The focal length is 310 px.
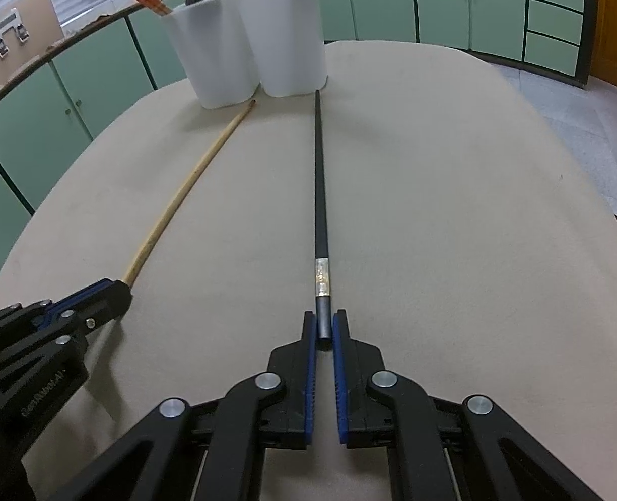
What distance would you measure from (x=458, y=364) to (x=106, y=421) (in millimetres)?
164

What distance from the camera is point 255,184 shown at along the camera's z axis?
0.20m

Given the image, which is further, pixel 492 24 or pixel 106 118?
pixel 492 24

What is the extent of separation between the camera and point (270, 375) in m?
0.08

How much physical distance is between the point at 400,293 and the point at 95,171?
0.35 m

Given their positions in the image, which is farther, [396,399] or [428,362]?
[428,362]

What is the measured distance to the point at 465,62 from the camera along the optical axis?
27.7 centimetres

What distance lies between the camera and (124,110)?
3.966 feet

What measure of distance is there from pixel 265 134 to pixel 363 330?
0.591 feet

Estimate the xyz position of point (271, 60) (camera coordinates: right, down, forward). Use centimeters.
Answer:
(-3.6, -17.6, 24.9)

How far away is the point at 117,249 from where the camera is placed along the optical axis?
0.616 ft

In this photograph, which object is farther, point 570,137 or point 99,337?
point 570,137

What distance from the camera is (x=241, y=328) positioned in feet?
0.44

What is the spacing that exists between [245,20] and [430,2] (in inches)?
77.51

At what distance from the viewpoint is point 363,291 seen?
5.22 inches

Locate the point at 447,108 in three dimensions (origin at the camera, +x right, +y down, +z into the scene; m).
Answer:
(0.113, -0.117, 0.217)

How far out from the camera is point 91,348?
140 millimetres

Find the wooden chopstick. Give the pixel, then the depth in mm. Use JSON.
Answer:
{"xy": [187, 190], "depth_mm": 207}
